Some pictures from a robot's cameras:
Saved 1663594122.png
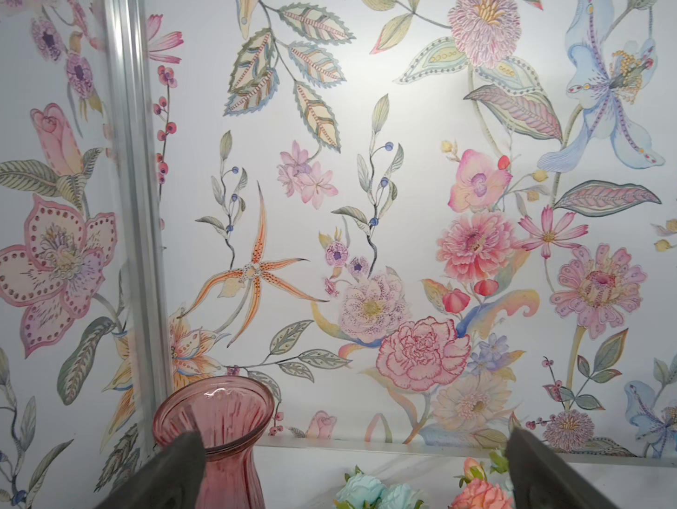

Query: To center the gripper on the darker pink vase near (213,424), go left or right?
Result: left
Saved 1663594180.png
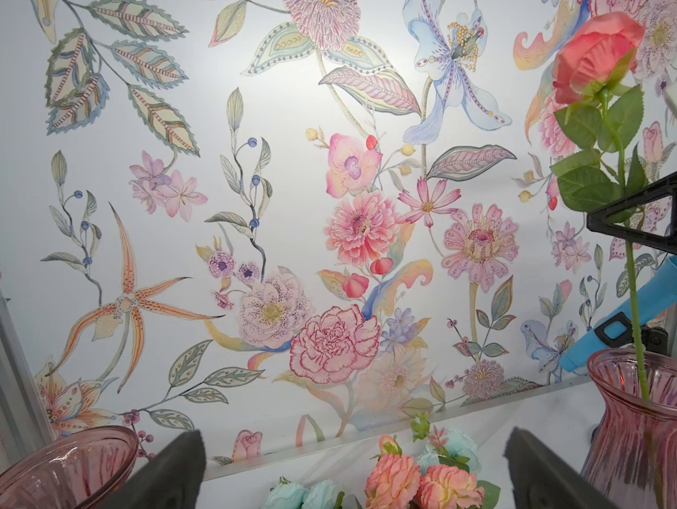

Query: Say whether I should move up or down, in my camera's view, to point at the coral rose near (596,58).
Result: up
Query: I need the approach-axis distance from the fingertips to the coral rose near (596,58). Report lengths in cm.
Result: 22.3
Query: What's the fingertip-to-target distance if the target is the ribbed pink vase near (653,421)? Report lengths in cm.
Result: 31.0
